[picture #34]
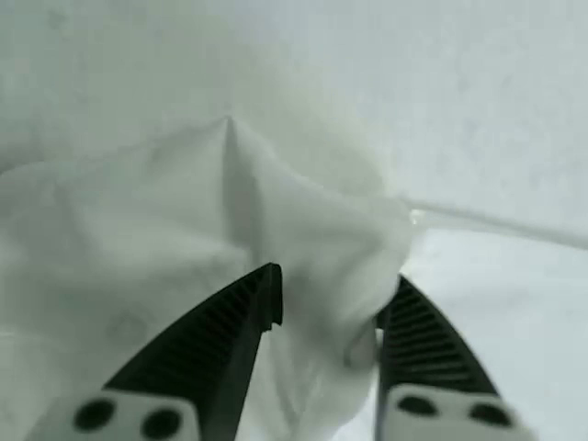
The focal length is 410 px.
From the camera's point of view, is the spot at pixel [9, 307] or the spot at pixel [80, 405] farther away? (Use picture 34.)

The spot at pixel [9, 307], I'd say.

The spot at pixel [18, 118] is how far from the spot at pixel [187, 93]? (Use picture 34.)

Straight line: 0.066 metres.

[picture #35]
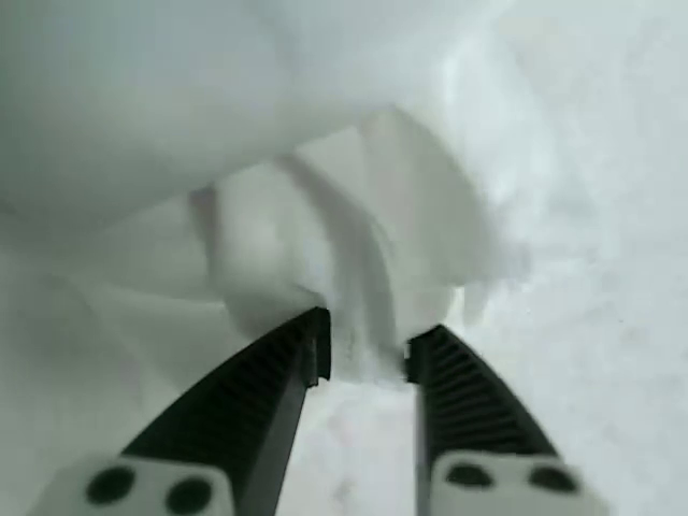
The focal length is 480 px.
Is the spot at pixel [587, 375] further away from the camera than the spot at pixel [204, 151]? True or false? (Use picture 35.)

True

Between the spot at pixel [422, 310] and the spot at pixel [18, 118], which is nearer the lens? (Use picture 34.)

That's the spot at pixel [422, 310].

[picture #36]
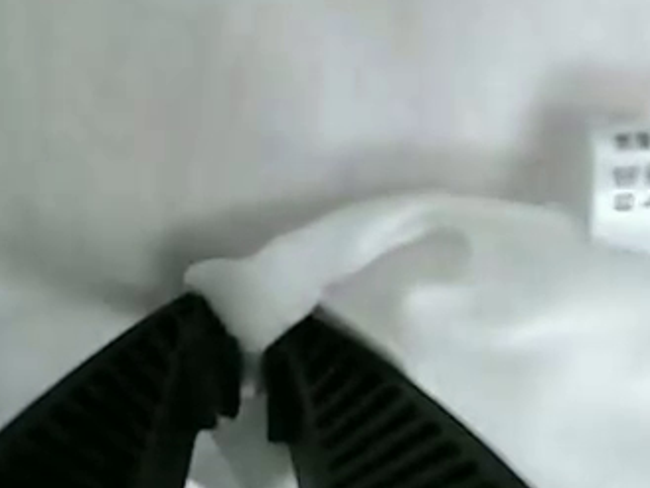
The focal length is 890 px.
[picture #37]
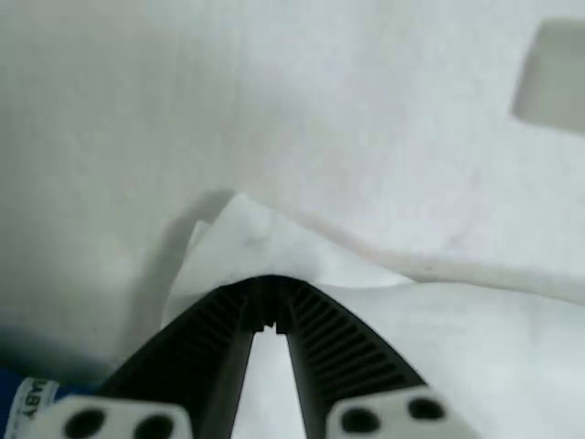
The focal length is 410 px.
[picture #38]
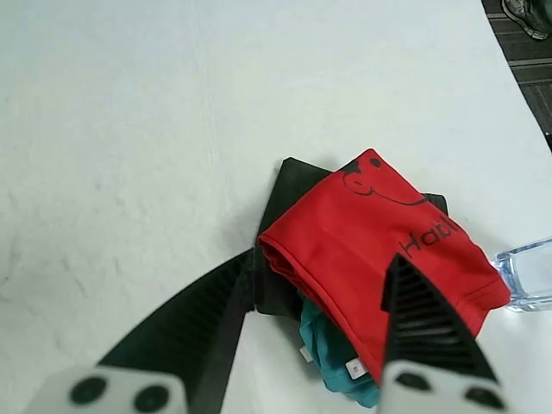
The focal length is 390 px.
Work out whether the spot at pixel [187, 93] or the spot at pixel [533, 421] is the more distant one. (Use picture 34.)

The spot at pixel [533, 421] is farther.

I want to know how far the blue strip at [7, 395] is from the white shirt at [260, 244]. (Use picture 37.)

Approximately 0.084 metres.

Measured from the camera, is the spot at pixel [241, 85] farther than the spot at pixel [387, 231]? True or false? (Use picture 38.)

True

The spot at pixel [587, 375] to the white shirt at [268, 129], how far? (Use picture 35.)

Around 0.115 metres.

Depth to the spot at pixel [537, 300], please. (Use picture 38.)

It's about 0.344 metres away.

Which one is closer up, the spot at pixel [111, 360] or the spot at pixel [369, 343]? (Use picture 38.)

Closer: the spot at pixel [111, 360]

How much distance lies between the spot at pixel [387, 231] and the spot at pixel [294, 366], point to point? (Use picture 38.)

roughly 0.137 metres

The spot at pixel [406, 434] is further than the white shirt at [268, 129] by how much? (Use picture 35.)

About 0.043 metres.

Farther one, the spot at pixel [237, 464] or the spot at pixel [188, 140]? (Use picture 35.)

The spot at pixel [188, 140] is the more distant one.

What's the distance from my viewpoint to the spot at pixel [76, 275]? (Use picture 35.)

Depth: 0.142 metres.

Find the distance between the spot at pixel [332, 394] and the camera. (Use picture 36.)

0.111 metres from the camera.

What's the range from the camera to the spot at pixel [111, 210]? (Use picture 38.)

Maybe 0.342 metres.

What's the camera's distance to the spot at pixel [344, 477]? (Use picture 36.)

Maybe 0.099 metres.

